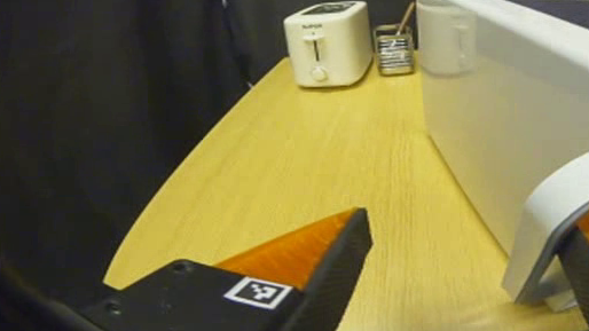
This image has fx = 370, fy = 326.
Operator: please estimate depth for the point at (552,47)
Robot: The estimated depth of the point at (552,47) from the camera is 0.119 metres.
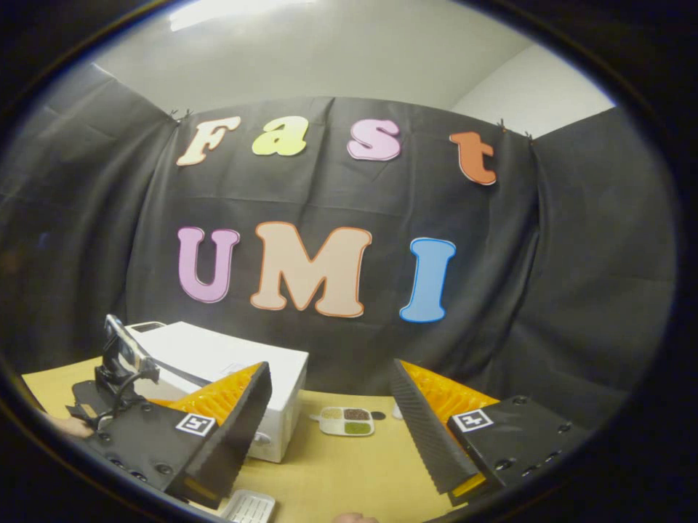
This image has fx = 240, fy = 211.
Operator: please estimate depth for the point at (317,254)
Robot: The estimated depth of the point at (317,254) from the camera is 0.696 metres.
